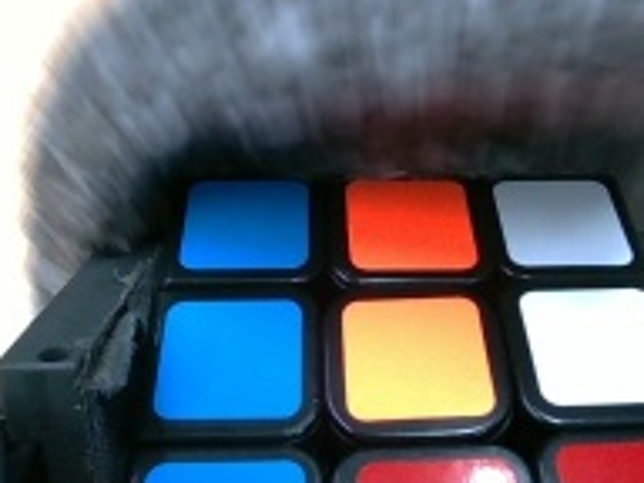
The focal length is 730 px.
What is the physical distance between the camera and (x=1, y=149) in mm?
269

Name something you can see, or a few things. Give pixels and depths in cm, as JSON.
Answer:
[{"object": "grey fluffy cloth", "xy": [441, 51], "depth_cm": 10.0}]

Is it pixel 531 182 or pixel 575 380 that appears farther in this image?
pixel 531 182

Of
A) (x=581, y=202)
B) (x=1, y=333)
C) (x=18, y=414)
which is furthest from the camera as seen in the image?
(x=1, y=333)

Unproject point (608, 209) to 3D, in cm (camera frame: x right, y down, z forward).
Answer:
(3.5, -0.4, 8.8)

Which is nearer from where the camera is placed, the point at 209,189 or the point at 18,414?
the point at 18,414

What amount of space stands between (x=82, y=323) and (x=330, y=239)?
30mm

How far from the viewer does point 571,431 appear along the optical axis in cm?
6.9

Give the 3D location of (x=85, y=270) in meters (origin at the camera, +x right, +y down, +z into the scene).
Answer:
(-0.029, 0.004, 0.089)

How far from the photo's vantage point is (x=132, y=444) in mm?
72

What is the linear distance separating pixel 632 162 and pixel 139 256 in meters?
0.066

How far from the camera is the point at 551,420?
68 mm

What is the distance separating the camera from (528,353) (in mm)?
74

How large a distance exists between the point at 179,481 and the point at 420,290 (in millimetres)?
33

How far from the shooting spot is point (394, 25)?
99mm

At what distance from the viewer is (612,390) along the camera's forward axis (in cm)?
7.1

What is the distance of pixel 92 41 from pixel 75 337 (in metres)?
0.047

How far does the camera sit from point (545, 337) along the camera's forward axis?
0.247ft
